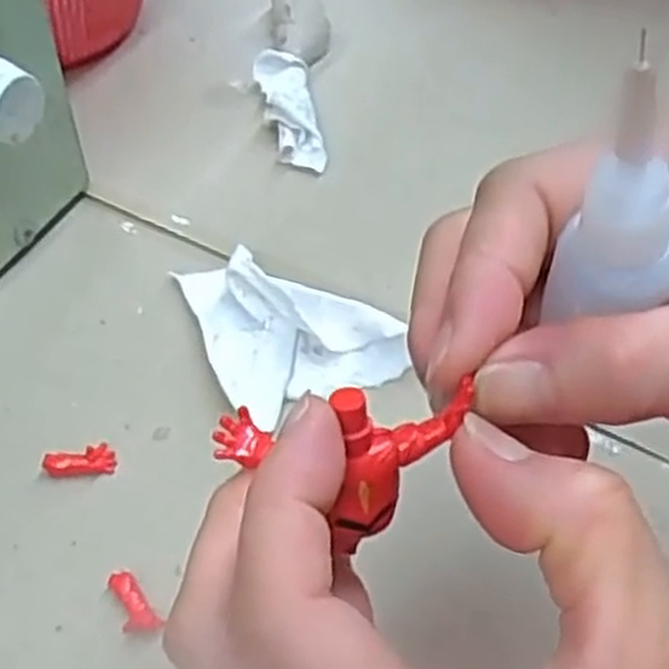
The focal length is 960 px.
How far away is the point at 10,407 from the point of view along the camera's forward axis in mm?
337

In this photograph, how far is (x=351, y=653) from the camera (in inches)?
5.69

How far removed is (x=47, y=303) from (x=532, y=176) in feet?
0.75

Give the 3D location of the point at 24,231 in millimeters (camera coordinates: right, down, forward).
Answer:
(-119, -39, 370)

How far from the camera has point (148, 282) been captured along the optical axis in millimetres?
368

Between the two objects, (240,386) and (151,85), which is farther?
(151,85)

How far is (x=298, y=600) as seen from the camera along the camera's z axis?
5.80 inches

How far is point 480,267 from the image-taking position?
0.18m

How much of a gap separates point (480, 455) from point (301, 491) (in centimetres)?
3.4

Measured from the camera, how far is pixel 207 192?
401 mm

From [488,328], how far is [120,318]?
0.21 m

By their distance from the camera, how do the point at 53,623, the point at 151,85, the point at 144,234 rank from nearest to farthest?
the point at 53,623
the point at 144,234
the point at 151,85

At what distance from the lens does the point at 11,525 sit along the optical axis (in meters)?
0.31

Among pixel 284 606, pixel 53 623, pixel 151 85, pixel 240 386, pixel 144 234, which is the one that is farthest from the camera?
pixel 151 85

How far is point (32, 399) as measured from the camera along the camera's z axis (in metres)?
0.34

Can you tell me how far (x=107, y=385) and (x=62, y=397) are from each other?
16mm

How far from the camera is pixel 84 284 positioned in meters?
0.37

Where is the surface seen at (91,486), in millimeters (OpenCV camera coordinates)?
(-81, 51, 316)

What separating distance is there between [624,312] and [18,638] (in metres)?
0.20

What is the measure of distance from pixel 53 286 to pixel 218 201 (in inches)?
2.97

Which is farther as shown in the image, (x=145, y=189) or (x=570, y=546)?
(x=145, y=189)

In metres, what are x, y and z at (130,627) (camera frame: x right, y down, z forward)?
(-0.062, 0.088, 0.283)

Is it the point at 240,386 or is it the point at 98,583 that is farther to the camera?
the point at 240,386
